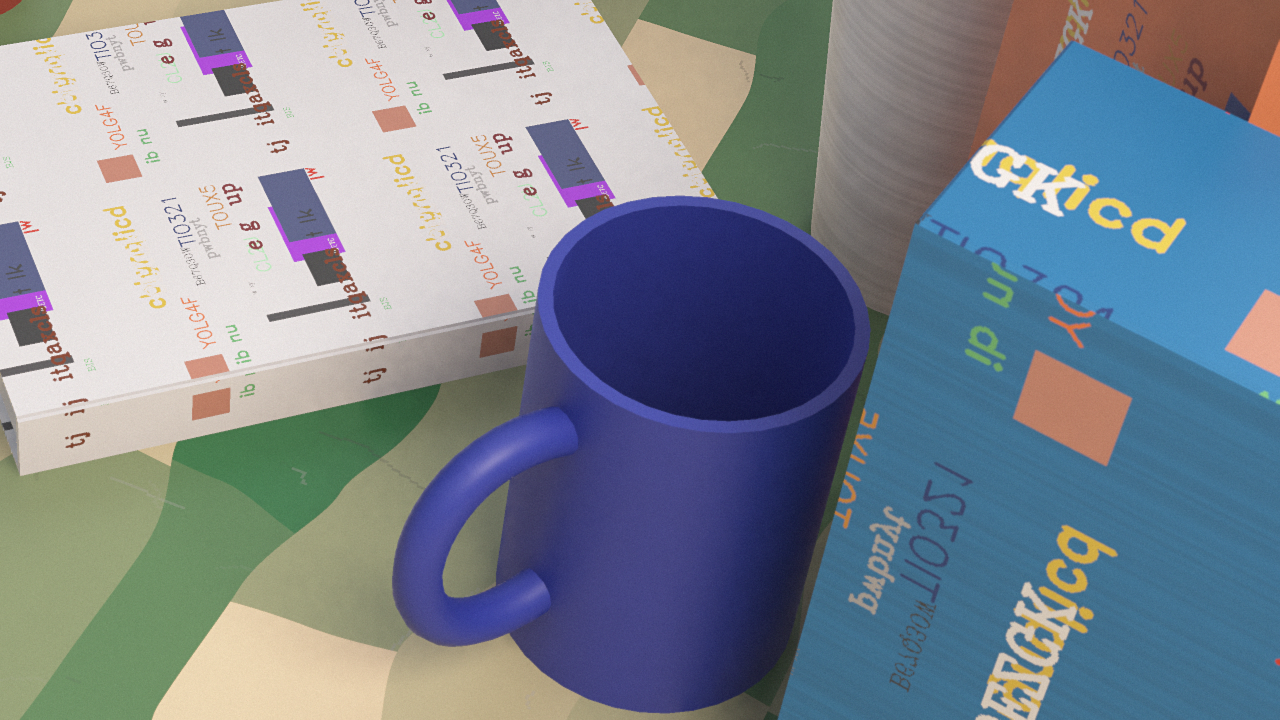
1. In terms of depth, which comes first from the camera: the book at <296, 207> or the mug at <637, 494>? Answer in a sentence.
Of the book at <296, 207> and the mug at <637, 494>, the lower depth value goes to the mug.
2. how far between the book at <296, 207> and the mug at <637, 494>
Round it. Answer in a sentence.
Measured in 3D, the distance from the book at <296, 207> to the mug at <637, 494> is 15 cm.
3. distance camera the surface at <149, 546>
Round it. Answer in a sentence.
The surface at <149, 546> appears at a camera distance of 59 cm.
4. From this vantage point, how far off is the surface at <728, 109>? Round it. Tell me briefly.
The surface at <728, 109> is at a depth of 72 cm.
